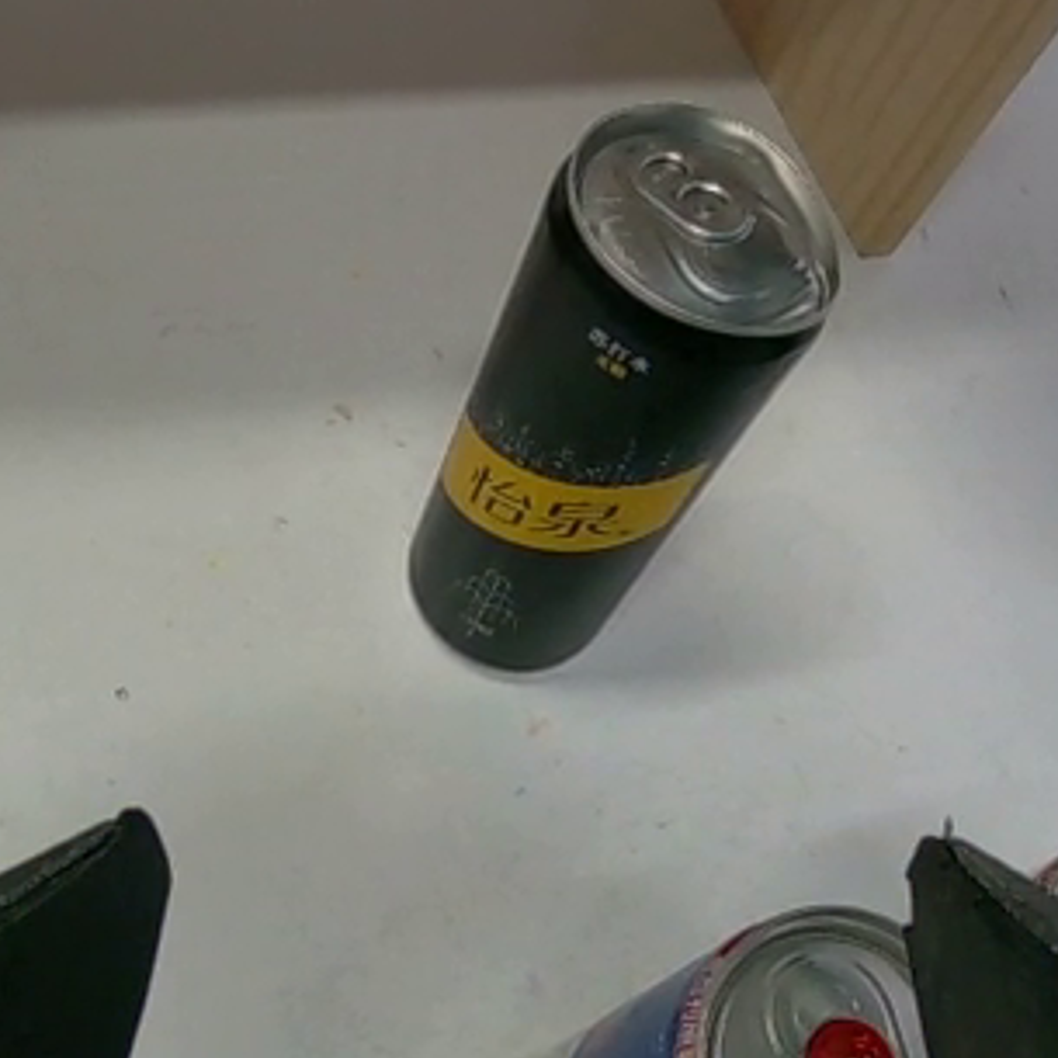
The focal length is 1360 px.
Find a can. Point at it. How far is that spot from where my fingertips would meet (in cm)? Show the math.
Where the fingertips would meet: pixel (530, 861), depth: about 14.9 cm
Can: pixel (671, 293), depth: about 24.2 cm
Forward = object depth - fingertip depth = 24.2 - 14.9 = 9.3 cm
Right of the fingertips: about 2.1 cm
Down from the fingertips: about -9.0 cm
Total distance = sqrt(forward^2 + right^2 + down^2) = sqrt(9.3^2 + 2.1^2 + (-9.0)^2) = 13.1 cm
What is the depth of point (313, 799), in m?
0.33
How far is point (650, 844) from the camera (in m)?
0.36
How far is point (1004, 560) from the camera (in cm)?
44.0
